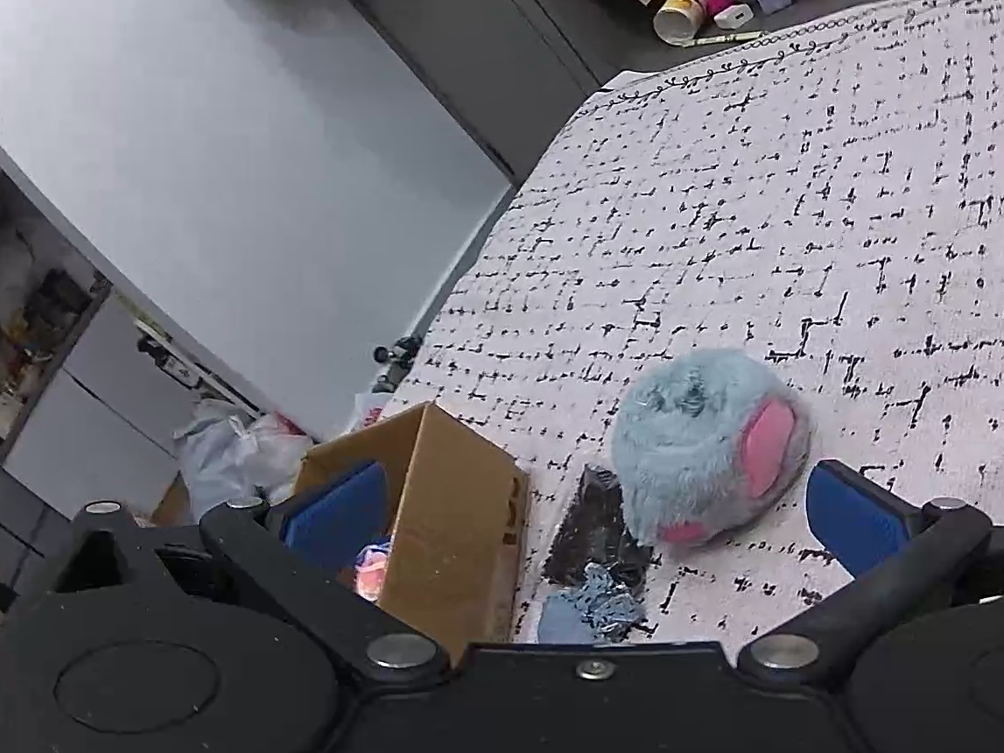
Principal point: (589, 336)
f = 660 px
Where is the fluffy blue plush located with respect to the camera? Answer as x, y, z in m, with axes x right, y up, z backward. (0.039, -0.048, -0.280)
